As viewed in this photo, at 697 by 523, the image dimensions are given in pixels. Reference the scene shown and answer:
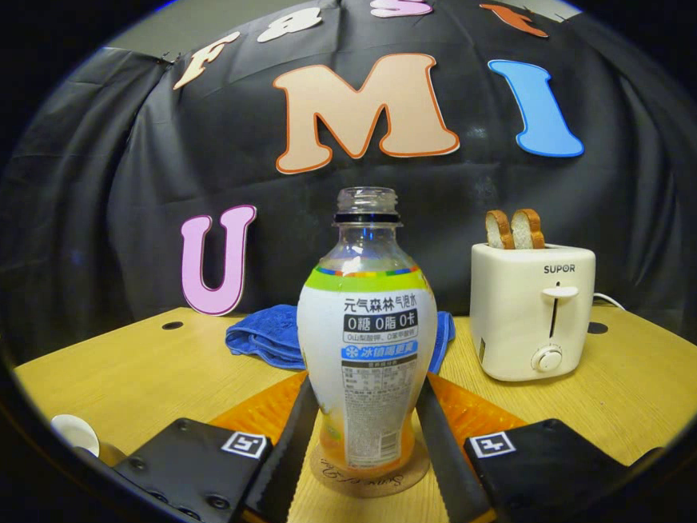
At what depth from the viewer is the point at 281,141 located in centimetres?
56.7

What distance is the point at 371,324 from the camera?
0.087m

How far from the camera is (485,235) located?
1.636ft

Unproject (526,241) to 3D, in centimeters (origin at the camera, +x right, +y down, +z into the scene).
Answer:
(24.3, -3.2, 28.7)

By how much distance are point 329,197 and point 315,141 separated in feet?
0.515

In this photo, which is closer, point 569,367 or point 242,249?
point 569,367

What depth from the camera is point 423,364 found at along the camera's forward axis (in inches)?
3.91

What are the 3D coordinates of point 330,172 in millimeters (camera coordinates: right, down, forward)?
(-45, -232, 553)

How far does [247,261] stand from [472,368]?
60.8 centimetres

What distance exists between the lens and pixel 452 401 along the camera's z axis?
0.325 ft

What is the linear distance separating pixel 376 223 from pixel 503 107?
24.84 inches

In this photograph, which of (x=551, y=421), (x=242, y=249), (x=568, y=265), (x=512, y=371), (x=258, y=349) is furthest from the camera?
(x=242, y=249)

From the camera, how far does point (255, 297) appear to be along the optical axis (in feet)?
2.199

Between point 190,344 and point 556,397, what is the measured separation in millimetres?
614

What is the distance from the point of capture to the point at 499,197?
18.90 inches

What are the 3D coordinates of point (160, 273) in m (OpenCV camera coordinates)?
(-0.654, 0.041, 0.702)

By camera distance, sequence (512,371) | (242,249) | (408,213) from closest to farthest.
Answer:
(512,371)
(408,213)
(242,249)

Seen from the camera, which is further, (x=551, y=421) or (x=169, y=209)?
(x=169, y=209)

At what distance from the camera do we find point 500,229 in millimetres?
278

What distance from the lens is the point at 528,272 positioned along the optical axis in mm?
208

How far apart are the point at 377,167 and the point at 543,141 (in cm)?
43.0

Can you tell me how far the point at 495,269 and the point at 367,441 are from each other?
0.747 ft

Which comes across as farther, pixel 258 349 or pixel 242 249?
pixel 242 249
